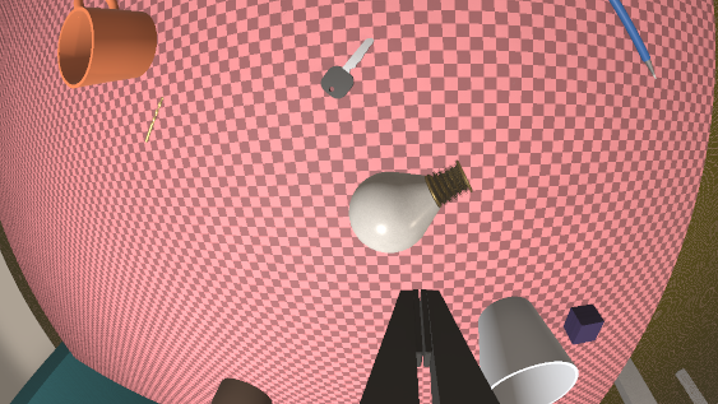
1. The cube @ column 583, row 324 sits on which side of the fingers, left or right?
right
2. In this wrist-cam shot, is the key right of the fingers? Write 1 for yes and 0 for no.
0
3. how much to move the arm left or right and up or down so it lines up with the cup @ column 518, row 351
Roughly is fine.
right: 0.09 m, then down: 0.11 m
